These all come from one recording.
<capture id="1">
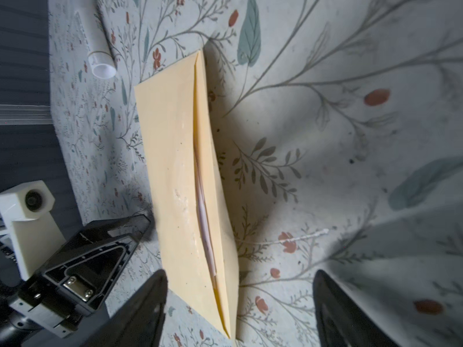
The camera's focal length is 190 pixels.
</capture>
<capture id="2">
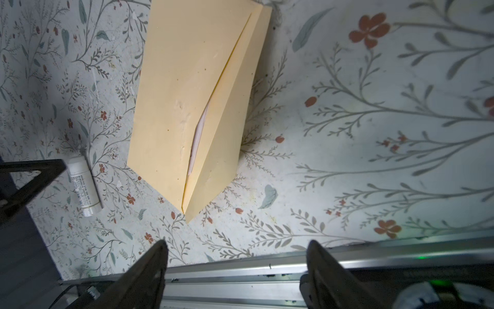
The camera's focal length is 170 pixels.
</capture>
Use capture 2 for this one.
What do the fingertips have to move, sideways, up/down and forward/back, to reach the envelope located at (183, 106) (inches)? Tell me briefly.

Estimate: 2 inches left, 2 inches up and 3 inches forward.

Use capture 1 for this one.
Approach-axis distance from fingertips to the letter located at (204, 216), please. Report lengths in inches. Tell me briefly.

2 inches or so.

